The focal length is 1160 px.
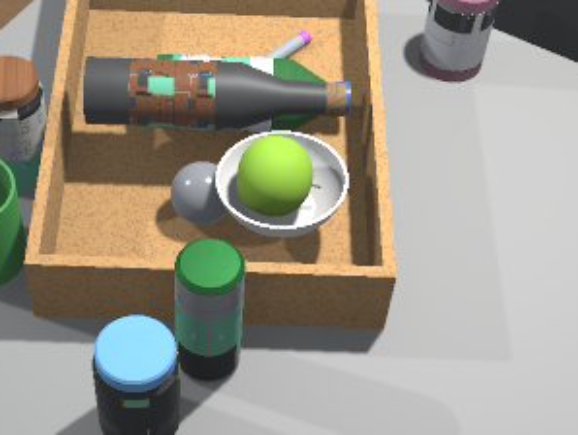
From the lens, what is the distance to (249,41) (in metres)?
1.212

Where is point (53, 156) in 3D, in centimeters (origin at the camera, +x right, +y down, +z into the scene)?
(-20.4, -5.3, 100.0)

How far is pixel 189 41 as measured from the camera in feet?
3.958

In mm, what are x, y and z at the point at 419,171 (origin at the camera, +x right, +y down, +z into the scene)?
(124, -43, 1117)

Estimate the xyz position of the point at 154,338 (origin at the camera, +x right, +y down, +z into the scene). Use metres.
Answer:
(-0.099, 0.089, 0.851)

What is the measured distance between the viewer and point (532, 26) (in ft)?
4.817

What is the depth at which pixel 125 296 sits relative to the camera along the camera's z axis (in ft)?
3.151

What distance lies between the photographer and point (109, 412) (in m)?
0.866

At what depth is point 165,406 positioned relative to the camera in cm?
86.6

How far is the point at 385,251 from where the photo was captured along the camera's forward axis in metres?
0.958

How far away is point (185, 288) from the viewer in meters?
0.856

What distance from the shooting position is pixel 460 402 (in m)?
0.959
